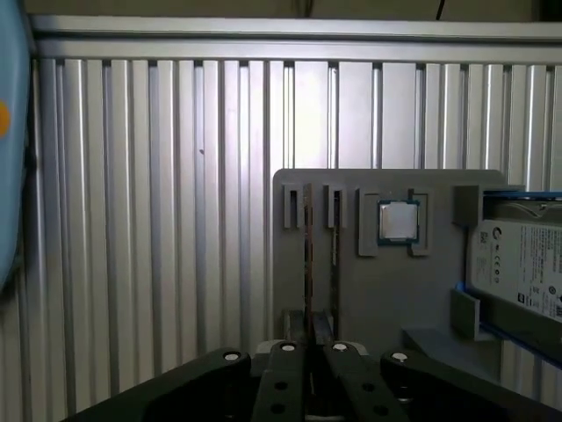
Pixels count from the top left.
<question>the depth at pixel (16, 18)? Roughly is fine.</question>
<answer>261 mm</answer>
<question>the depth at pixel (118, 278)? Roughly is fine.</question>
<answer>311 mm</answer>
<question>the depth at pixel (276, 206)? Roughly is fine.</question>
<answer>307 mm</answer>
